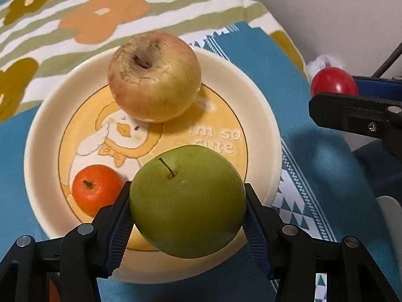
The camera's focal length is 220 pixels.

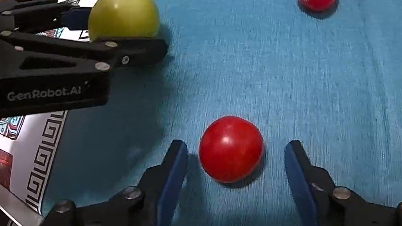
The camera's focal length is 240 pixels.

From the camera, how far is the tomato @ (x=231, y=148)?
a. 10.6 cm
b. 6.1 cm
a. 10.6 cm

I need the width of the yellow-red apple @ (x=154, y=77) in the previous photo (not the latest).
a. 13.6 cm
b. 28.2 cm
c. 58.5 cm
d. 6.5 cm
d. 6.5 cm

